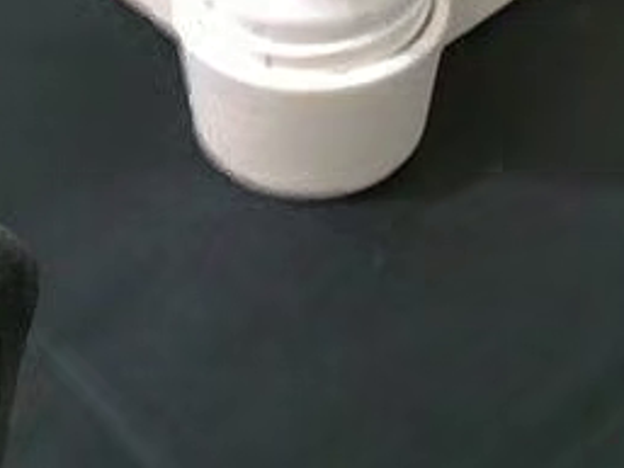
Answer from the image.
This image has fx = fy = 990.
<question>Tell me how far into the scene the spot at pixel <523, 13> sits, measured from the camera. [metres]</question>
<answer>The estimated depth of the spot at pixel <523, 13> from the camera is 0.253 m.</answer>
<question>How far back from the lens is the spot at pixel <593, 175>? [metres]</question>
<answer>The spot at pixel <593, 175> lies at roughly 0.219 m from the camera.</answer>
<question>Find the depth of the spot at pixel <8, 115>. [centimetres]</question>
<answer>From where the picture was taken, the spot at pixel <8, 115> is about 23.3 cm away.</answer>
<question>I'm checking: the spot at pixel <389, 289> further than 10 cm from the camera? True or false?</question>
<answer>True.</answer>
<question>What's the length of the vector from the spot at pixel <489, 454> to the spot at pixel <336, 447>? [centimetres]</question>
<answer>distance from the spot at pixel <489, 454> to the spot at pixel <336, 447> is roughly 2.7 cm</answer>
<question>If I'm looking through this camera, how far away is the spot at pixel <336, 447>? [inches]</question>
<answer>From the viewpoint of this photo, the spot at pixel <336, 447> is 7.0 in away.</answer>
